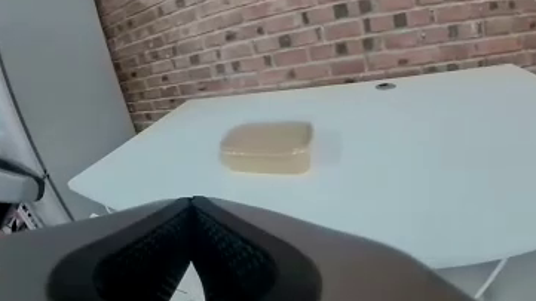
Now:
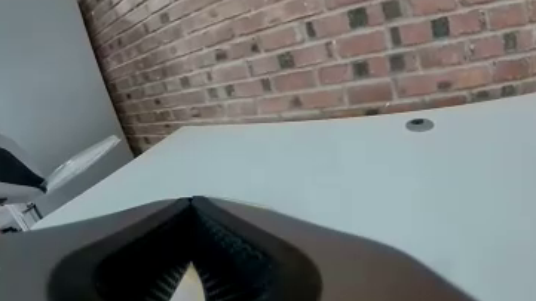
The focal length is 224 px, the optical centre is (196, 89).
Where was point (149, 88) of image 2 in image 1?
[157, 65]
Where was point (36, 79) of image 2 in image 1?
[52, 51]
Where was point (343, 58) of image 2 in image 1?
[329, 40]
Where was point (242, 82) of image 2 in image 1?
[247, 58]
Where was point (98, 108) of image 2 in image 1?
[105, 86]
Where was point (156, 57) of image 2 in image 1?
[168, 37]
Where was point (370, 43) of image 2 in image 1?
[349, 30]
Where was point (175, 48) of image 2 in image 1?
[188, 29]
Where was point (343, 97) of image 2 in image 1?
[328, 69]
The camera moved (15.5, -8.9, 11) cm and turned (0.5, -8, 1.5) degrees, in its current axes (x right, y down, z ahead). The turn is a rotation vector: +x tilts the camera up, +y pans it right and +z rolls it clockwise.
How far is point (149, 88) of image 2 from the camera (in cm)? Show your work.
Same point in image 1: (157, 65)
Lens distortion: small
Corrected for the turn = (157, 65) rotated by (-0.5, 8, -1.5) degrees = (188, 68)
Parallax in x = 188 − 149 = 39 px
Pixels from centre = 188 − 196 = -8 px
Depth = (focal length × move right − pixels from centre × move ahead) ÷ parallax = (224 × 15.5 − (-8) × 11) ÷ 39 = (3472 − (-88)) ÷ 39 = 3560 ÷ 39 = 91.3 cm
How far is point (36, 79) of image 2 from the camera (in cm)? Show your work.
Same point in image 1: (52, 51)
Lens distortion: too large to triangulate
Depth ≈ 74.3 cm
